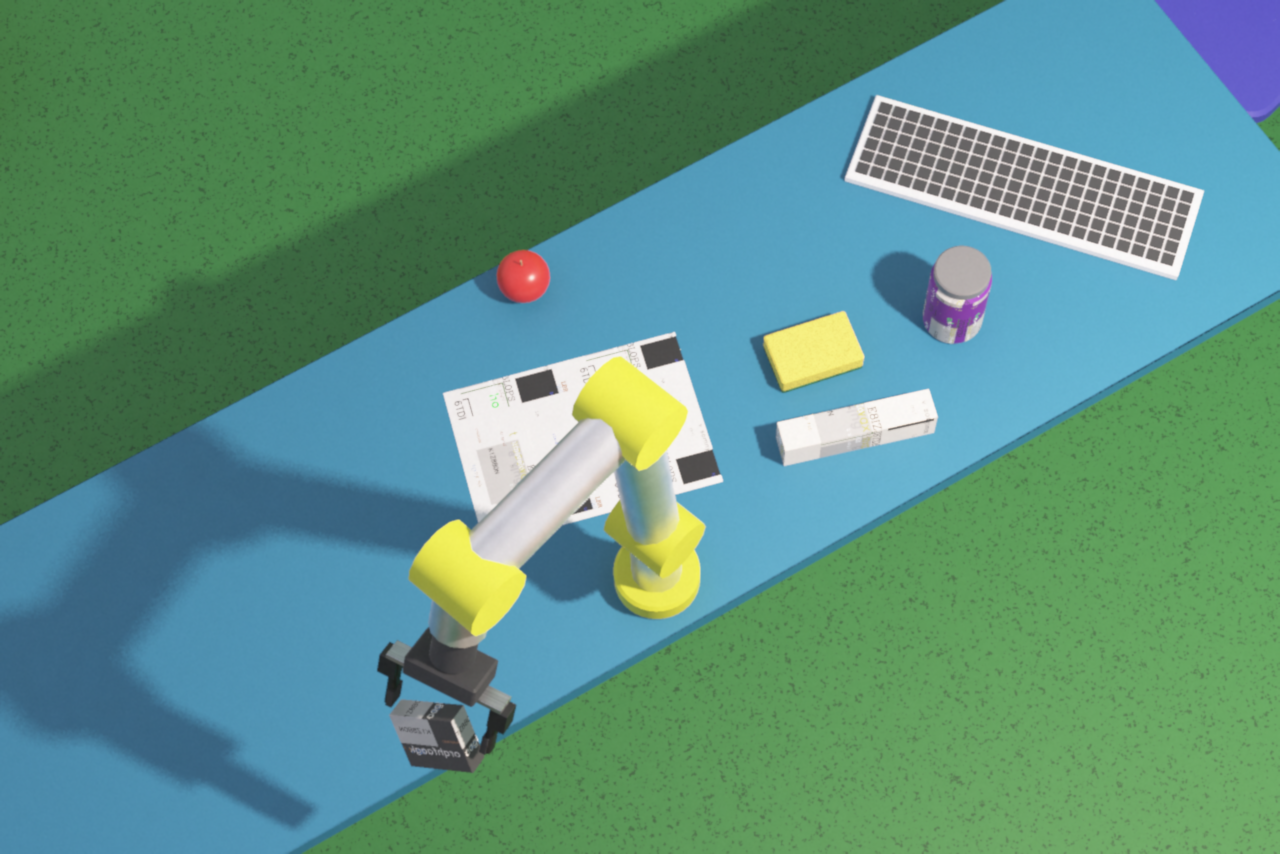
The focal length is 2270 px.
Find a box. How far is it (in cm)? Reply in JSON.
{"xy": [856, 427], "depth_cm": 271.1}
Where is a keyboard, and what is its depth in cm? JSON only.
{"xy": [1025, 187], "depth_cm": 287.4}
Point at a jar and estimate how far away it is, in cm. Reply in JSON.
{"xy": [957, 294], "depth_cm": 268.9}
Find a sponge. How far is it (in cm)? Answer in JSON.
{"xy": [813, 352], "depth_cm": 277.2}
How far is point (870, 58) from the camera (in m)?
3.79
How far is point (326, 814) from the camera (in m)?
2.58
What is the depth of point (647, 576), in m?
2.60
